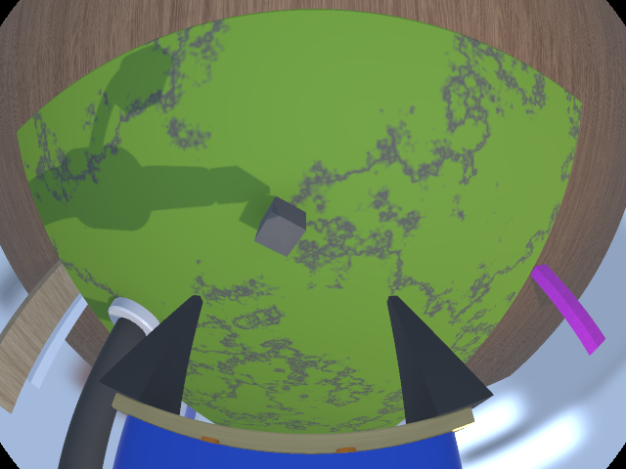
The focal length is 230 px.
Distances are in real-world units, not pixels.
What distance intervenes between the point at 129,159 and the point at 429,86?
0.246m

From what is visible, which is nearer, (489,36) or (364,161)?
(364,161)

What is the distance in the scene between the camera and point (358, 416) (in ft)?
1.731

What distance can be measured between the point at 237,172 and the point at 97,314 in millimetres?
385

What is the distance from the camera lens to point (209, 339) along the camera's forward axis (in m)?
0.280

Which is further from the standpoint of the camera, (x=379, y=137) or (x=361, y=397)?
(x=361, y=397)

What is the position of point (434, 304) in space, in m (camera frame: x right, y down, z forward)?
(0.150, 0.086, 0.253)

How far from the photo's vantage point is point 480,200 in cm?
18.0

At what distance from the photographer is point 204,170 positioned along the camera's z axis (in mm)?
161

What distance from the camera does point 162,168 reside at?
0.157 m

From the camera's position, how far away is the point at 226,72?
12.5 centimetres

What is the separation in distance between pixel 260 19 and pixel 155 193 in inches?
6.34

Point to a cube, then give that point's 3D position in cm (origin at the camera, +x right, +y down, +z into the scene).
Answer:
(281, 227), at (-2.2, -0.5, 15.9)

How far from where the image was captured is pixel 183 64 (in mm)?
117

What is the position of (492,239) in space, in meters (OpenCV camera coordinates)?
(0.197, 0.006, 0.205)

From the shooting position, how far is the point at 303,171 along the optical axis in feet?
0.544

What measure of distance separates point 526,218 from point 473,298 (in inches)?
5.00

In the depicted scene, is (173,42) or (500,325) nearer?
(173,42)
